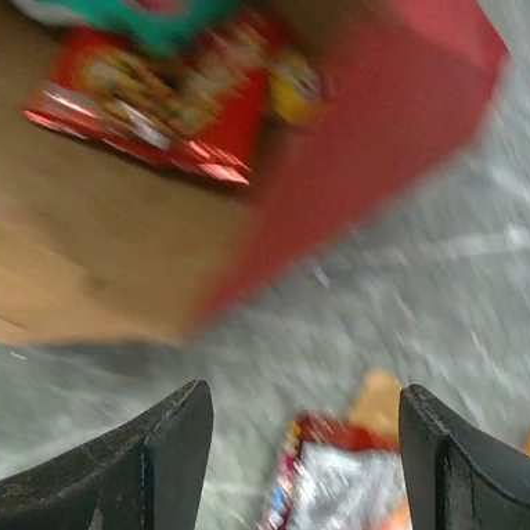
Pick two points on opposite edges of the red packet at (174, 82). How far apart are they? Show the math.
True size ~ 11.0 cm
Endpoints: (59, 55), (263, 103)
Size in pixels = sqrt((263 - 59)**2 + (103 - 55)**2) = 210 px
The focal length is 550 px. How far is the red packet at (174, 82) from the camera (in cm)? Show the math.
Depth = focal length * true size / size in pixels = 550 * 11.0 / 210 = 28.8 cm
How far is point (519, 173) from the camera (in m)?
0.43
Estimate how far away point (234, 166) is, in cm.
30.3
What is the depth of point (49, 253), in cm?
25.3
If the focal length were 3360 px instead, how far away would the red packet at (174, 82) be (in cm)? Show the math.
Depth = focal length * true size / size in pixels = 3360 * 11.0 / 210 = 176.0 cm
